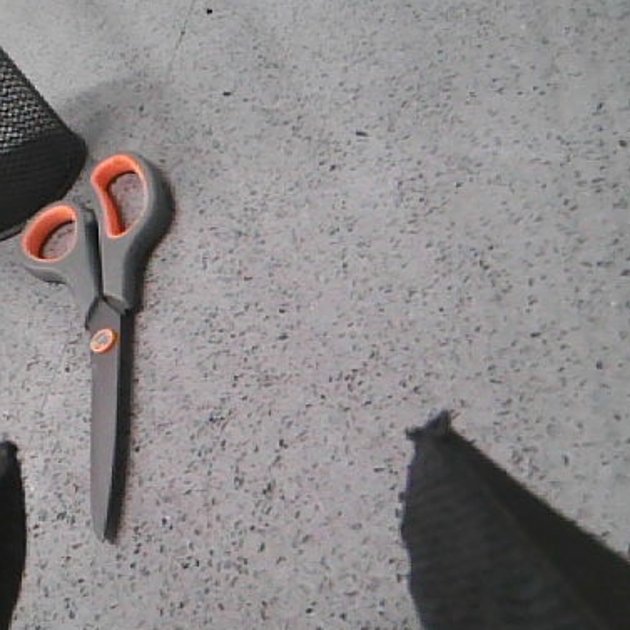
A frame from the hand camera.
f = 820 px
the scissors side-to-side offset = 4.7 cm to the left.
